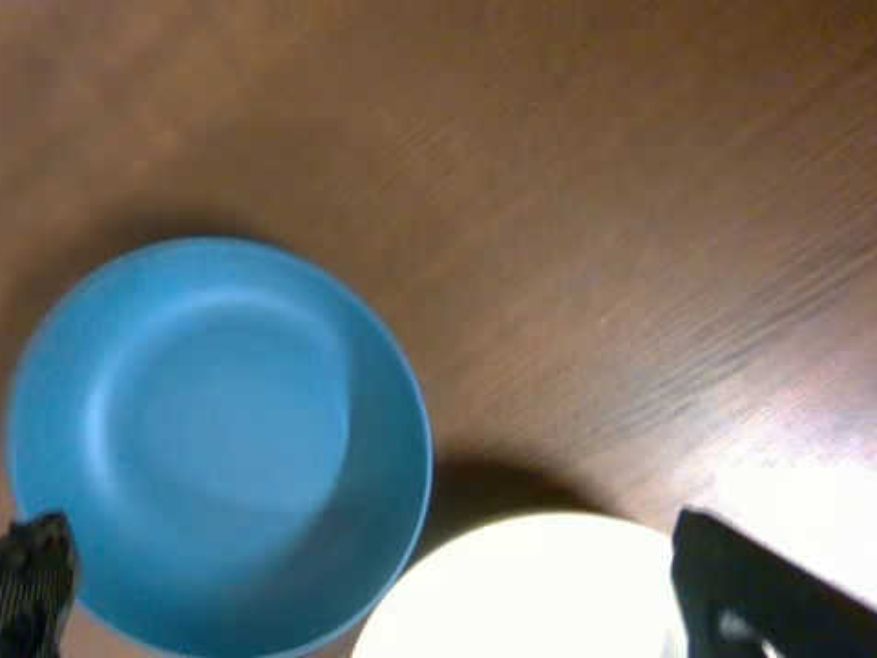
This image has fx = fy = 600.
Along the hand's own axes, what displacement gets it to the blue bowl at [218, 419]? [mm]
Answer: 79 millimeters left; 108 millimeters down; 199 millimeters forward.
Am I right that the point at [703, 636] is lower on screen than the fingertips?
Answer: Yep.
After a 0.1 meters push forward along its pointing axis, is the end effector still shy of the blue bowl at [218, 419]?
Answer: Yep.
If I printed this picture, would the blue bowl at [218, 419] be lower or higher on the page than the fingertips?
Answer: Higher.
